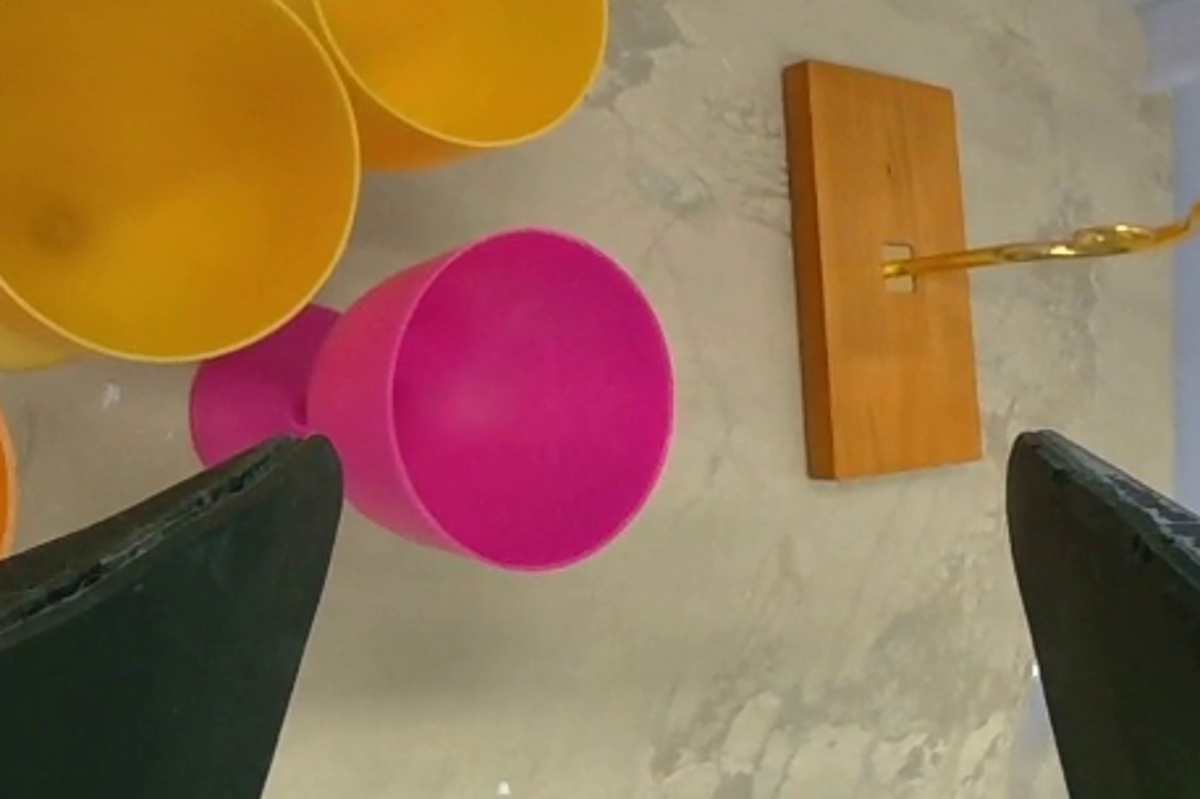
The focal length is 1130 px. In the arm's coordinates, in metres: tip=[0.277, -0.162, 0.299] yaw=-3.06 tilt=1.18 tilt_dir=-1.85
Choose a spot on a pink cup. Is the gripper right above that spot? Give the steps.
Pink cup: pixel (483, 386)
Spot straight below the gripper: (106, 485)
Offset right in the picture ≈ 0.084 m
Offset up in the picture ≈ 0.031 m
Picture right, in the arm's axes = (cos(yaw), sin(yaw)) = (cos(-3.06), sin(-3.06)) = (-0.997, -0.082)
Picture up, in the arm's axes = (-sin(yaw), cos(yaw)) = (0.082, -0.997)
Move = offset right × picture right + offset up × picture up = 0.084 × (-0.997, -0.082) + 0.031 × (0.082, -0.997) = (-0.081, -0.038) m
Target = tip + move = (0.277, -0.162) + (-0.081, -0.038) = (0.196, -0.200) m
Length of the move = √((-0.081)² + (-0.038)²) = 0.089 m
Lined up (within 0.02 m)? 0.089 ≥ 0.02, so no
